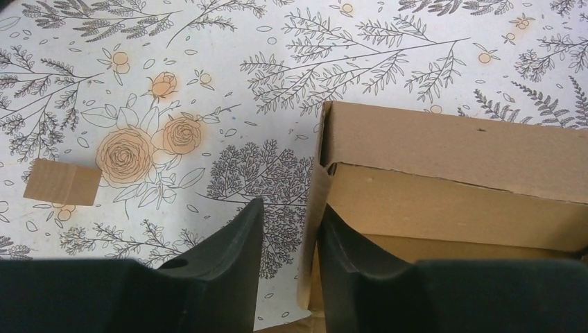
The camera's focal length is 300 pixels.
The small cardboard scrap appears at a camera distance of 0.174 meters.
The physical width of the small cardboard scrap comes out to 0.024 meters.
